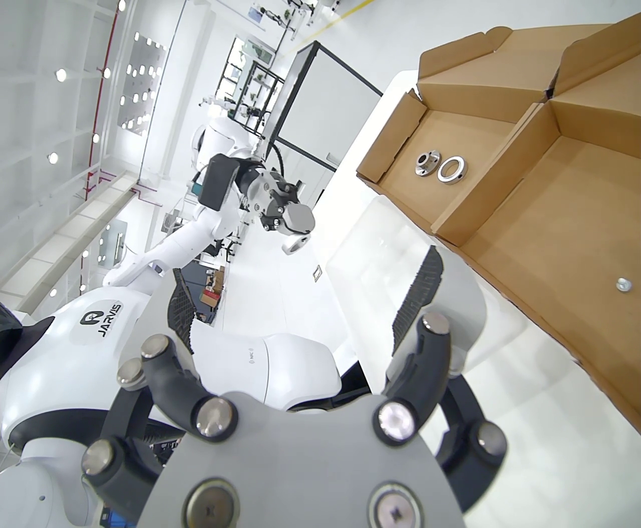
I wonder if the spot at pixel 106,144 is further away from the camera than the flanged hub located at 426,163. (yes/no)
Yes
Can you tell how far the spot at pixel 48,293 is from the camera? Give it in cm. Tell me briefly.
About 404.9 centimeters from the camera.
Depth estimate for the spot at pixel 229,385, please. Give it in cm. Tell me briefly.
47.0 centimeters.
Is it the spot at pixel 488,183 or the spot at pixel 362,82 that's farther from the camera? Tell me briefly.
I'd go with the spot at pixel 362,82.
